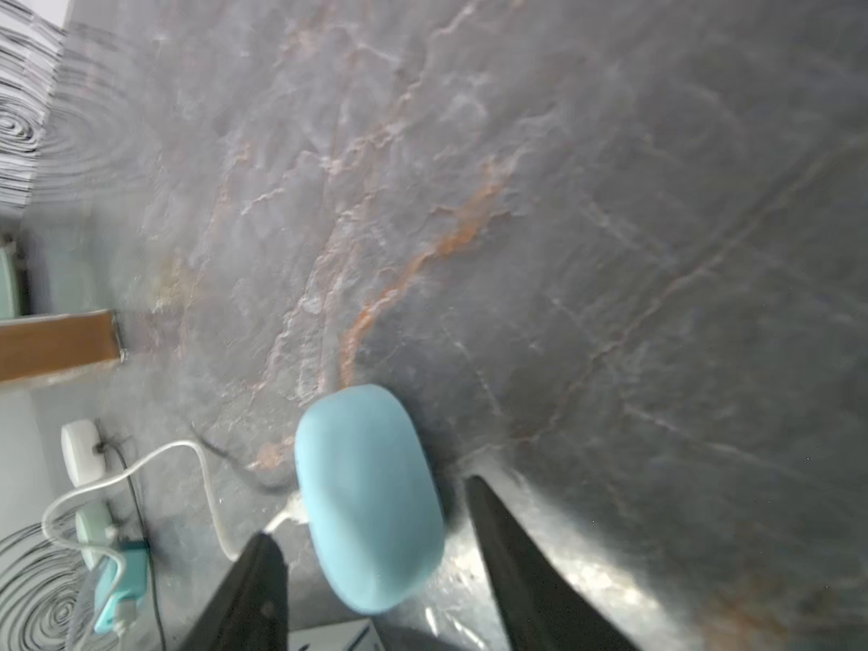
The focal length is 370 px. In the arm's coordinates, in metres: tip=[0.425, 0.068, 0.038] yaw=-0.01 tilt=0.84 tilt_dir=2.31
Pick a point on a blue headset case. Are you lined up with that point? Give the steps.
Blue headset case: pixel (370, 497)
Spot straight below the gripper: (433, 506)
Gap right in the image ≈ -0.014 m
Gap up in the image ≈ 0.003 m
Image right, in the arm's axes = (cos(yaw), sin(yaw)) = (cos(-0.01), sin(-0.01)) = (1.000, -0.010)
Image up, in the arm's axes = (-sin(yaw), cos(yaw)) = (0.010, 1.000)
Move = gap right · image right + gap up · image up = -0.014 · (1.000, -0.010) + 0.003 · (0.010, 1.000) = (-0.014, 0.003) m
Goal = tip + move = (0.425, 0.068) + (-0.014, 0.003) = (0.411, 0.071) m
Length of the move = √((-0.014)² + 0.003²) = 0.014 m
Lined up (within 0.02 m)? 0.014 < 0.02, so yes
